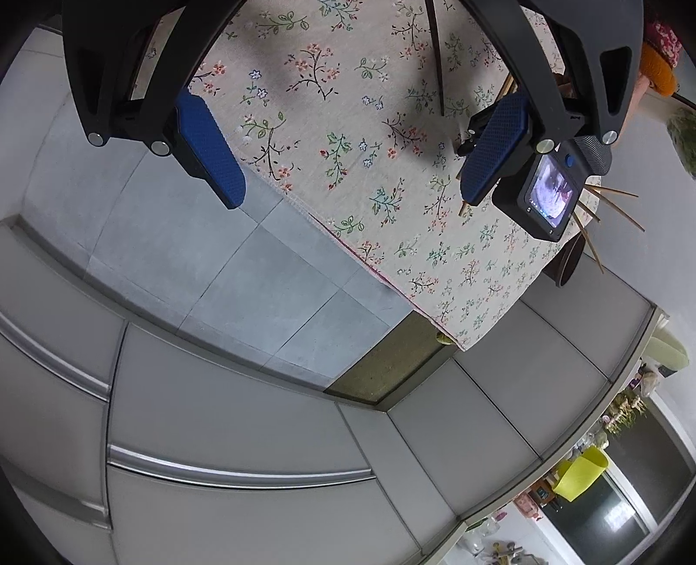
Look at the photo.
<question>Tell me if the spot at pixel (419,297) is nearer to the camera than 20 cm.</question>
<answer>no</answer>
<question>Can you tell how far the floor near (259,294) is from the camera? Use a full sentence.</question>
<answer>The photo places the floor near (259,294) at a depth of 64.9 cm.</answer>
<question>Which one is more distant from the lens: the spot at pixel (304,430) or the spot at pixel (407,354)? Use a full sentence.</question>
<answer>Seen from the camera, of the spot at pixel (304,430) and the spot at pixel (407,354) the further one is the spot at pixel (407,354).</answer>
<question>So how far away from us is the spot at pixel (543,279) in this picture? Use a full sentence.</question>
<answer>Relative to the camera, the spot at pixel (543,279) sits at a depth of 100.4 cm.</answer>
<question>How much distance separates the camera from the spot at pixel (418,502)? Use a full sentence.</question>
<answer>Along the camera's viewing axis, the spot at pixel (418,502) is 65.4 cm out.</answer>
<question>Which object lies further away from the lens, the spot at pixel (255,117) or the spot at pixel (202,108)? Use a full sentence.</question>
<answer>Comparing how far the spot at pixel (255,117) and the spot at pixel (202,108) are from the camera, the farther is the spot at pixel (255,117).</answer>
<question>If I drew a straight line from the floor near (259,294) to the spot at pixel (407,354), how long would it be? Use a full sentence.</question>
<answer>The segment joining the floor near (259,294) and the spot at pixel (407,354) has a length of 71.3 cm.</answer>
